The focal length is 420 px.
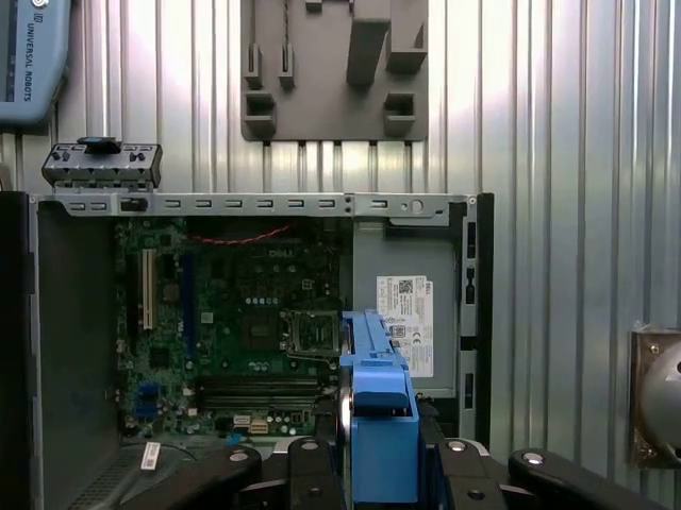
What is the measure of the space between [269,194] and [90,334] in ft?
0.833

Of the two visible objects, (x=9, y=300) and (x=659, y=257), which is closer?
(x=9, y=300)

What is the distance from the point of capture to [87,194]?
11.75 inches

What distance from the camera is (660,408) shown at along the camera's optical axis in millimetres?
453

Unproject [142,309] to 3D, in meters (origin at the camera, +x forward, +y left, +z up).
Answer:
(0.452, 0.214, -0.053)

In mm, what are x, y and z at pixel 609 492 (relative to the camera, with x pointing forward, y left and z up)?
(92, -60, -51)

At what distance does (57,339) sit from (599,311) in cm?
55.0

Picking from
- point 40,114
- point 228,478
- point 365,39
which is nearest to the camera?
point 228,478

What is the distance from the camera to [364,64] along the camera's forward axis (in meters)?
0.414

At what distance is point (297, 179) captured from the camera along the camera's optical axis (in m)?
0.472

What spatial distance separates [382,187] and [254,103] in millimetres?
163

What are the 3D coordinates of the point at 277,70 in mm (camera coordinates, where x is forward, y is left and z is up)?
(460, 70, 209)

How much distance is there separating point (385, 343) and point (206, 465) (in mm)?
97

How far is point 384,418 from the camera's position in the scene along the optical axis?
133 millimetres

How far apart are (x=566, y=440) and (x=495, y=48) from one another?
1.501 feet

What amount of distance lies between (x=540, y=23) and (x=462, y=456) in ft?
1.713

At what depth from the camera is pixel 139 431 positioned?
46.1 cm

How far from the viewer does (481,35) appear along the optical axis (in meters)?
0.471

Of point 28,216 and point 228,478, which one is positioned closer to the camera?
point 228,478

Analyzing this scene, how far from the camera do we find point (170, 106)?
0.469 m

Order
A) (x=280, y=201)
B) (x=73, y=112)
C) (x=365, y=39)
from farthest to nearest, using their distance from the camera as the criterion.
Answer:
(x=73, y=112) > (x=365, y=39) > (x=280, y=201)

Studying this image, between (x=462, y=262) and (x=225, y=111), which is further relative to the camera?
(x=225, y=111)

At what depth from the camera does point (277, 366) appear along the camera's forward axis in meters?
0.462
